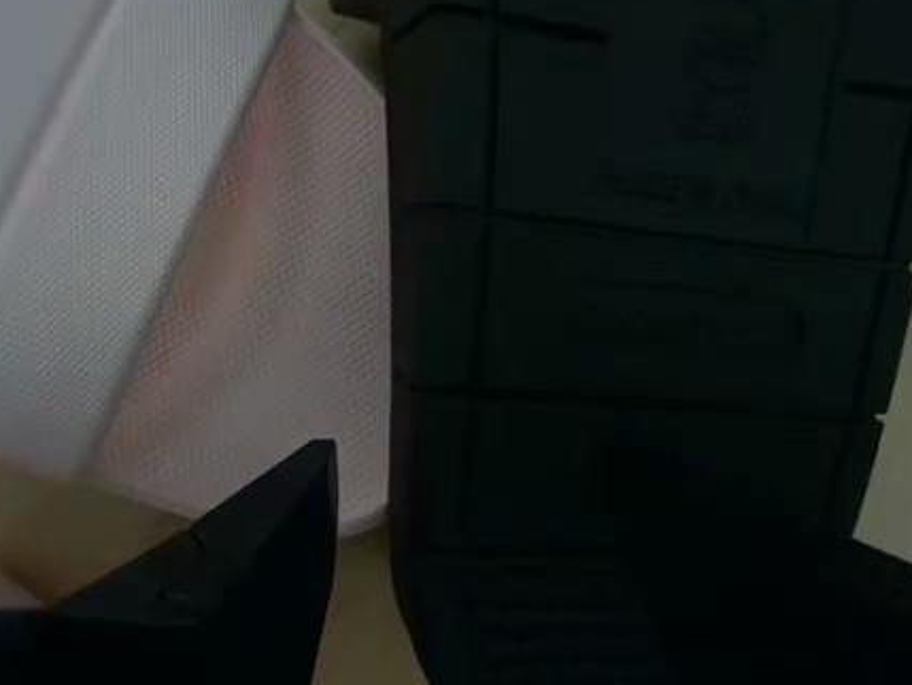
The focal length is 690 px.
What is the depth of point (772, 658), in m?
0.067
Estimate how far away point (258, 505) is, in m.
0.081
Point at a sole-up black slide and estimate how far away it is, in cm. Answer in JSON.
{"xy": [668, 128], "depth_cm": 9.3}
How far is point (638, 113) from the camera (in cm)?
9.2
